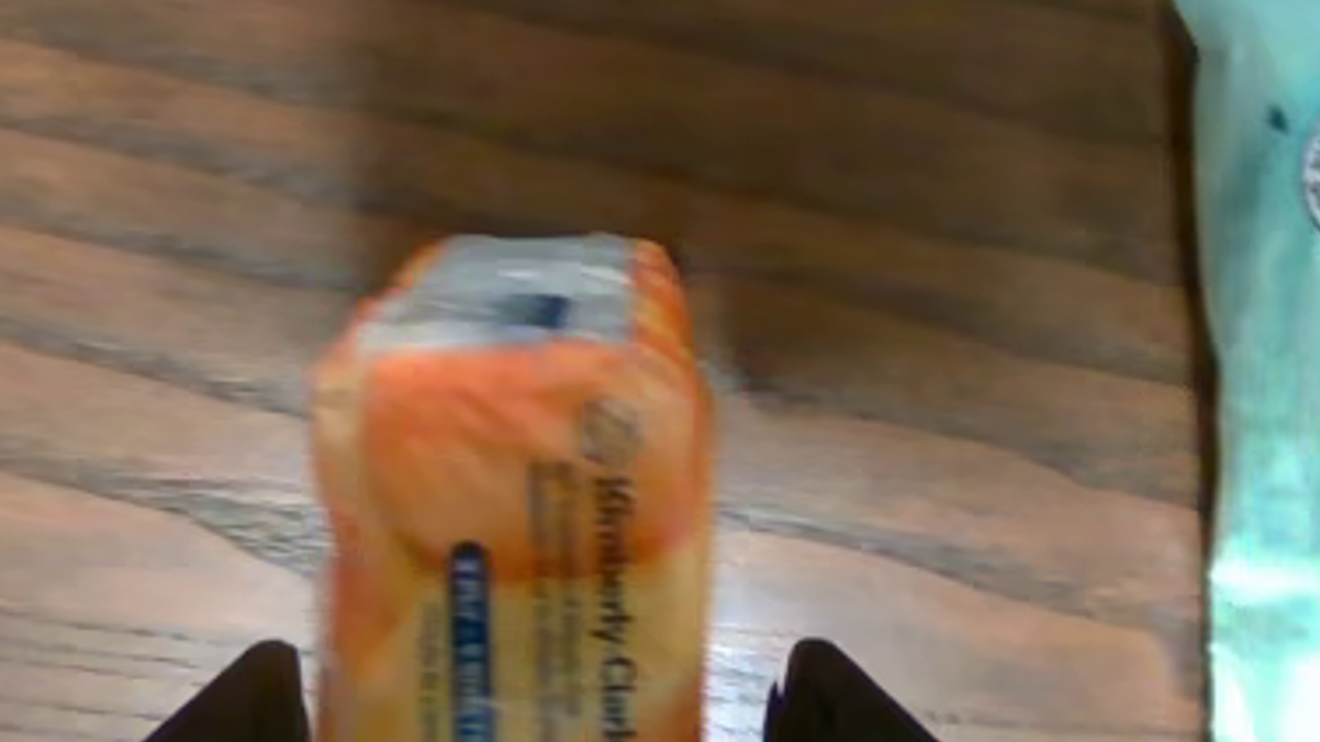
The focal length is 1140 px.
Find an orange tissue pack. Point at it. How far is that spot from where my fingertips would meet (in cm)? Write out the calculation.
Where the fingertips would meet: pixel (522, 705), depth ≈ 9.5 cm
Orange tissue pack: pixel (519, 586), depth ≈ 7.3 cm
Forward = object depth − fingertip depth = 7.3 − 9.5 = -2.2 cm
Right of the fingertips ≈ 0.0 cm
Down from the fingertips ≈ -1.6 cm
Straight-line distance = √(forward² + right² + down²) = √((-2.2)² + 0.0² + (-1.6)²) = 2.7 cm
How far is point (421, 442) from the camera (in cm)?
7.3
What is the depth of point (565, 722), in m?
0.074
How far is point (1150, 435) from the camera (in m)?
0.119
